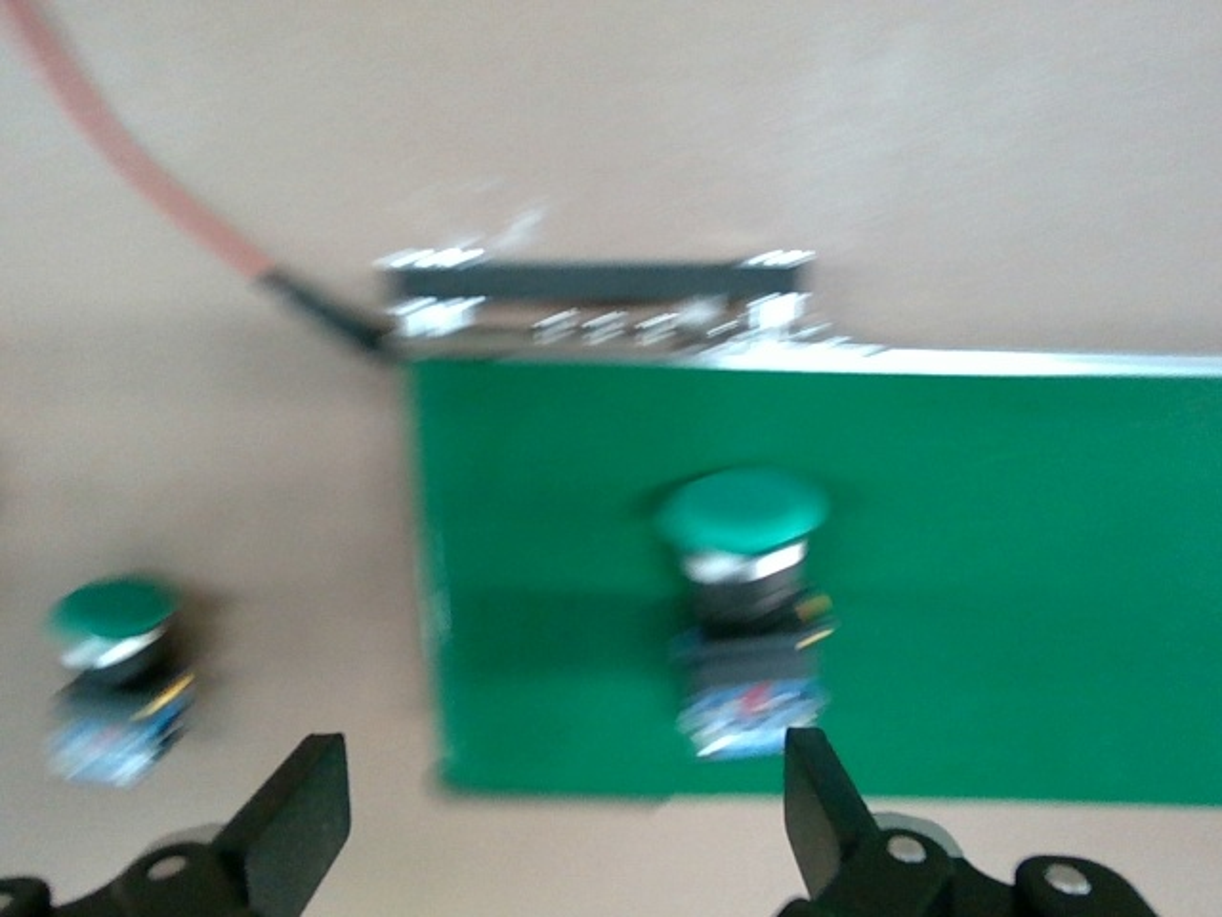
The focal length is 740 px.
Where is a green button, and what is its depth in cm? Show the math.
Location: (745, 511)
Edges: (661, 511), (827, 511)
Span in the image = 827 - 661 = 166 px
Real span: about 4.8 cm
Depth = focal length * real span / span in the image = 740 * 4.8 / 166 = 21.4 cm
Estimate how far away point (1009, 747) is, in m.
0.237
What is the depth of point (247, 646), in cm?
31.7
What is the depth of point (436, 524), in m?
0.223
